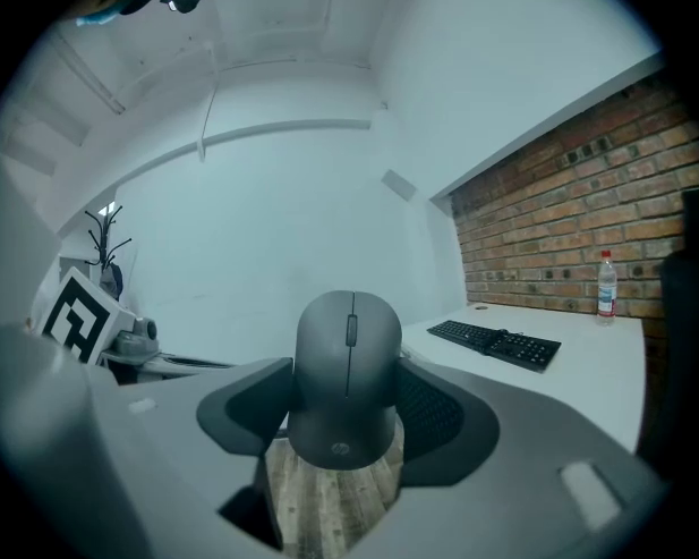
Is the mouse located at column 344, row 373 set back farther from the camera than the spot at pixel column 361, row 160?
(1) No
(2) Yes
1
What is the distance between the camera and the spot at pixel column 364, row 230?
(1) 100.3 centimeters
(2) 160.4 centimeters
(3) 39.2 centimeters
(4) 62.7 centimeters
1
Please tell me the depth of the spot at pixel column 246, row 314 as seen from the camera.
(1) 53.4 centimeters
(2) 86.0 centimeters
2
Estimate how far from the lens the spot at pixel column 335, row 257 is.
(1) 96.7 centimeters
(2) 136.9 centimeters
1
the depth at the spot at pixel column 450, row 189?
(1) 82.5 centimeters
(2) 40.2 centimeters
1
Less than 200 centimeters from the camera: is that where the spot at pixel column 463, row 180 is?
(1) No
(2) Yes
2
